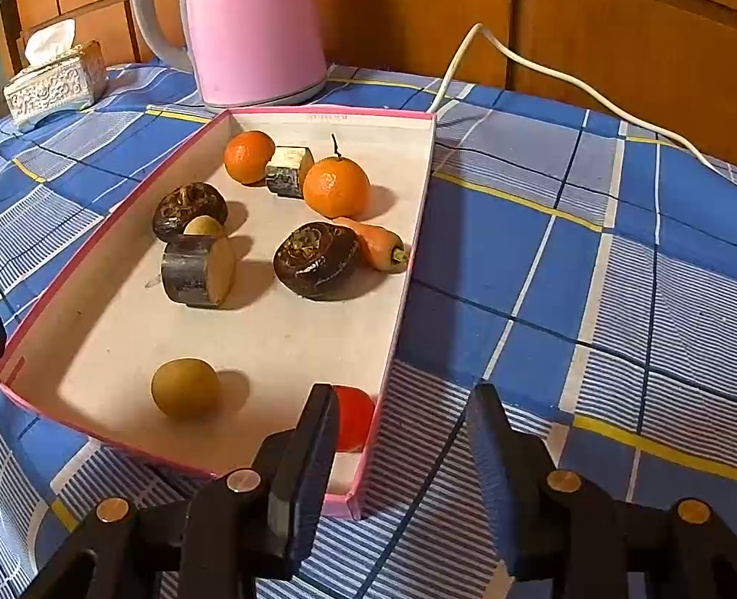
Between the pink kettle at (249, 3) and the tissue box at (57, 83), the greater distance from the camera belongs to the tissue box.
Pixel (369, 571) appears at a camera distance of 13.4 cm.
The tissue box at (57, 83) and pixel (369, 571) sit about 77.5 cm from each other.
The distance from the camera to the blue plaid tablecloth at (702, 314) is 21.3 cm.
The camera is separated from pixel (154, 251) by 26.2 cm.
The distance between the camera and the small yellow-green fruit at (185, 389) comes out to 16.9 cm.
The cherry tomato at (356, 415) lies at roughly 16.0 cm from the camera.
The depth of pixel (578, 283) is 23.6 cm.
